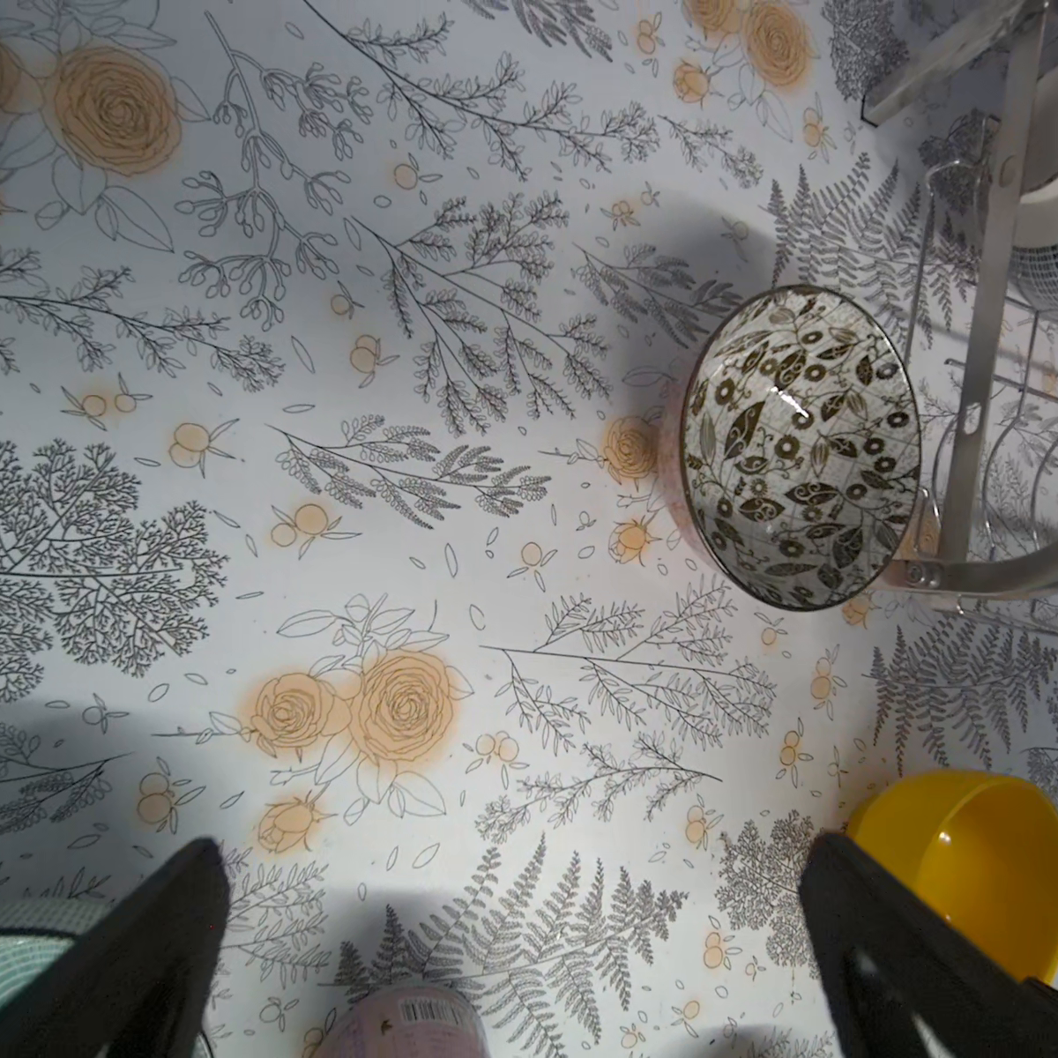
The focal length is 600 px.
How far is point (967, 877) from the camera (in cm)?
31.5
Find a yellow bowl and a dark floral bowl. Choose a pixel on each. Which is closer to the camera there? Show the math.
Yellow bowl: pixel (967, 835), depth ≈ 31.3 cm
Dark floral bowl: pixel (791, 424), depth ≈ 27.9 cm
Depths: 27.9 < 31.3
Closer: dark floral bowl
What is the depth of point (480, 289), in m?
0.244
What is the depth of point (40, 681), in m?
0.196
